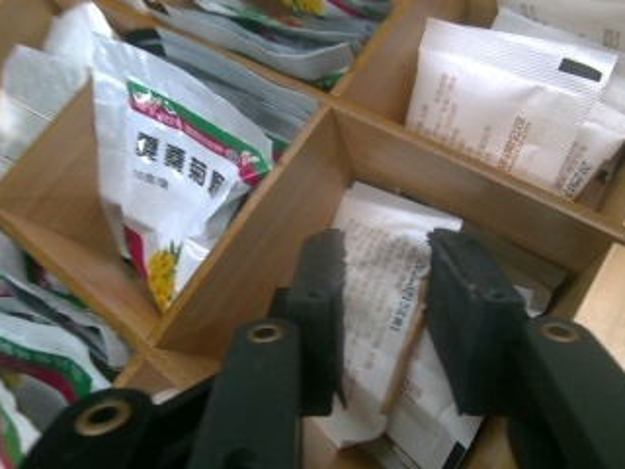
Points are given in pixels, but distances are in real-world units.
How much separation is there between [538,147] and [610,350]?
0.062m

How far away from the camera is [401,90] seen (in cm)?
12.3

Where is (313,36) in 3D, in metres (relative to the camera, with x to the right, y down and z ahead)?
(0.000, -0.051, 0.109)

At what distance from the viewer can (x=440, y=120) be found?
0.405 ft

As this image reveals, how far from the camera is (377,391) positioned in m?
0.107

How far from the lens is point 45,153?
0.128m

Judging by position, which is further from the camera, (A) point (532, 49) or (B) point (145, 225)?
(B) point (145, 225)

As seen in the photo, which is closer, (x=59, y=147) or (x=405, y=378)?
(x=405, y=378)

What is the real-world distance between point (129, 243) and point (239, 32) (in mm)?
78

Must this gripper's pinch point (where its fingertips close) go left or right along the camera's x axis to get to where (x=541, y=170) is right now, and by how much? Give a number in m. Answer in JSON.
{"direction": "right", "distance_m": 0.046}

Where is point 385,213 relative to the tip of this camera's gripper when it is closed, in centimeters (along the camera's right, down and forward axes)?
(0.2, -1.2, 0.5)

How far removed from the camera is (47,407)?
0.117 metres

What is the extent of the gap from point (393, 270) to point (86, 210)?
10.3cm

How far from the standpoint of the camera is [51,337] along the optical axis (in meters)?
0.104

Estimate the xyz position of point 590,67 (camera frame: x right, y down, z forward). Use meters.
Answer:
(0.068, -0.041, 0.098)

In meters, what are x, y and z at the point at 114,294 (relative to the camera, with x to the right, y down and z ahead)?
(-0.051, 0.015, 0.114)

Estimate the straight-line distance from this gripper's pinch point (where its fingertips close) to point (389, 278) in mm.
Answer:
6

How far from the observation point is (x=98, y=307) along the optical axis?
9.9 centimetres

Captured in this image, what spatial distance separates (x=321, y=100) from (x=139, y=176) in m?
0.065

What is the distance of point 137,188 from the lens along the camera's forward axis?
0.136 meters

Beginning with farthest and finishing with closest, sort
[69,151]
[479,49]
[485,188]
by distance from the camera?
[69,151] → [479,49] → [485,188]

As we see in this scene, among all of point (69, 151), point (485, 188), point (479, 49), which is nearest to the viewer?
point (485, 188)

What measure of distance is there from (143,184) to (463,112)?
9.8cm

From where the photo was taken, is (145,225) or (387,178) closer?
(387,178)

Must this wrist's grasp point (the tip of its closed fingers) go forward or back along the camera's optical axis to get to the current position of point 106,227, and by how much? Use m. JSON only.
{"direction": "forward", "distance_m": 0.043}

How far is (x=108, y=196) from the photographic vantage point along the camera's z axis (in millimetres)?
144

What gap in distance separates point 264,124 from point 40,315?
69mm
